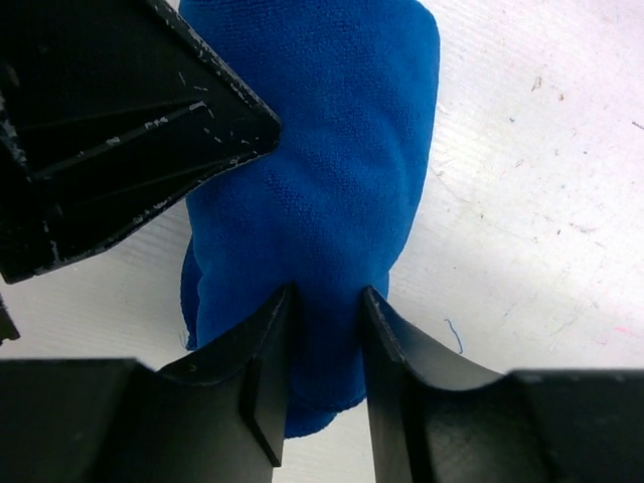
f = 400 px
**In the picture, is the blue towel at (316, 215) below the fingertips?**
no

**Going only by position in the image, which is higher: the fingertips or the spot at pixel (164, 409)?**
the fingertips

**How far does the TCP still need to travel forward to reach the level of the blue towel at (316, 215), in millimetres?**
8

